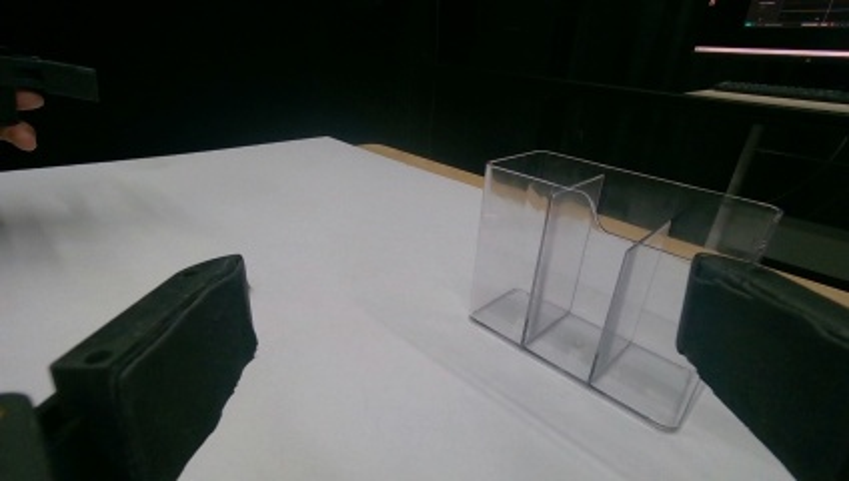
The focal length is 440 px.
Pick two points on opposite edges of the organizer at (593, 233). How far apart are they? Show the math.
Actual size ≈ 11.4 cm
Opposite edges: (553, 364), (640, 175)
Size in the image = √((640 − 553)² + (364 − 175)²) = 208 px
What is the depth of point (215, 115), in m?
1.055
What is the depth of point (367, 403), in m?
0.211
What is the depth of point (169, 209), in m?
0.408
